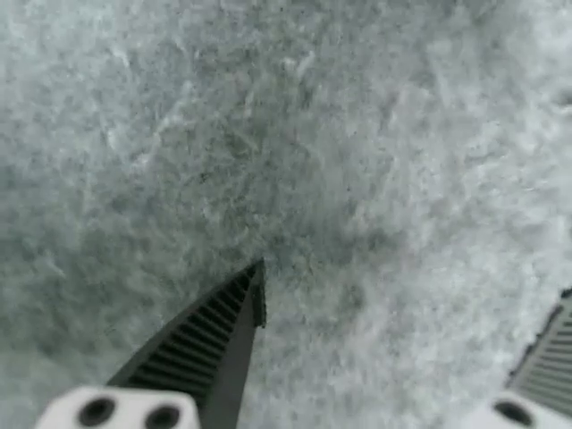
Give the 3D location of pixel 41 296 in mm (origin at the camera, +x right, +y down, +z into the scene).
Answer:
(-75, 25, 125)

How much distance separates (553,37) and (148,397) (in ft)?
0.598

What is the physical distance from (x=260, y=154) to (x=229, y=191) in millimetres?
17

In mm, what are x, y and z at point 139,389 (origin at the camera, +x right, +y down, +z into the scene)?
(-29, 34, 79)

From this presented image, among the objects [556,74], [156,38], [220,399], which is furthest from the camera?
[556,74]

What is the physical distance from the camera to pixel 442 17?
0.486ft

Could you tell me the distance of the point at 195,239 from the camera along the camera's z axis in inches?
5.22

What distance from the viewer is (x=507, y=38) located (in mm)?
152

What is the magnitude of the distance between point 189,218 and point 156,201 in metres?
0.012

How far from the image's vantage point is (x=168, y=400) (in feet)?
0.239

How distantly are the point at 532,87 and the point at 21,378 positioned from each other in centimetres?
20.2

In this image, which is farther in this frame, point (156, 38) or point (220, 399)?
point (156, 38)

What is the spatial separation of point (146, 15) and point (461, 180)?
0.122 meters

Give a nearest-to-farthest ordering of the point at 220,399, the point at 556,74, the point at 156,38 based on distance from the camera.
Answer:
the point at 220,399, the point at 156,38, the point at 556,74

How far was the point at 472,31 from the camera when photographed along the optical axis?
0.150m

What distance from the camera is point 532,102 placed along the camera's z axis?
15.3 cm

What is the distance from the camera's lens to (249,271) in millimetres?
127

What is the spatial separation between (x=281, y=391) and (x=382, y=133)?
0.312ft

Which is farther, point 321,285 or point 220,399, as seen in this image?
point 321,285

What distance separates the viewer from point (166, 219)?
0.430ft

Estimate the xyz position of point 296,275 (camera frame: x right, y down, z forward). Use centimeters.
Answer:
(0.3, 2.1, 13.7)

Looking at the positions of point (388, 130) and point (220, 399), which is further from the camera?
point (388, 130)

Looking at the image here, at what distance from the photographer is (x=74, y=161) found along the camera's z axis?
12.7 cm
